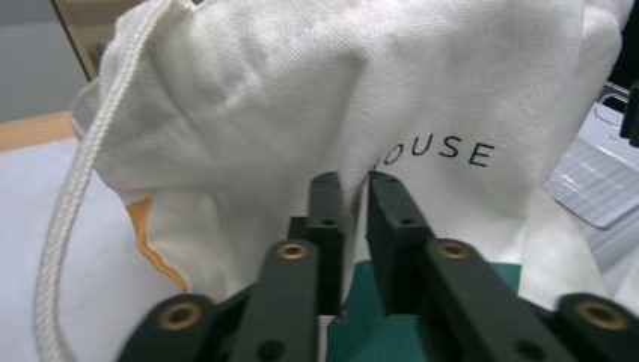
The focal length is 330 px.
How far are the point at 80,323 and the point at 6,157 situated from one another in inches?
8.97

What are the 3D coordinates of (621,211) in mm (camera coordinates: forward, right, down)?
(347, 322, 33)

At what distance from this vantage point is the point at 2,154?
1.114 feet

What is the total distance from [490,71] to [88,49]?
1475mm

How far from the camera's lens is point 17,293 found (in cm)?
23.8

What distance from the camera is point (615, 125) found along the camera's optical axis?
47.1cm

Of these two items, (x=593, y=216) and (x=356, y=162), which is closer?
(x=356, y=162)

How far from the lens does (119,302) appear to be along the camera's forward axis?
23.9 centimetres

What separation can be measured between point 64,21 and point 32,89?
0.271m

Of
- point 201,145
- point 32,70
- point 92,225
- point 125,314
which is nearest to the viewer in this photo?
point 201,145

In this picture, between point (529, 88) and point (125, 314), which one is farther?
point (125, 314)

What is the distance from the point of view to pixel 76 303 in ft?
0.774

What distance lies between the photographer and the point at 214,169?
132 mm

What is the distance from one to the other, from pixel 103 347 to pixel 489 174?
0.843ft

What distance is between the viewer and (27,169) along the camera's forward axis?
1.072 ft

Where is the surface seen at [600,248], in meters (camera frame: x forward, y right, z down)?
(0.310, 0.268, 0.064)

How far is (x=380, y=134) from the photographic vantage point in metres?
0.101
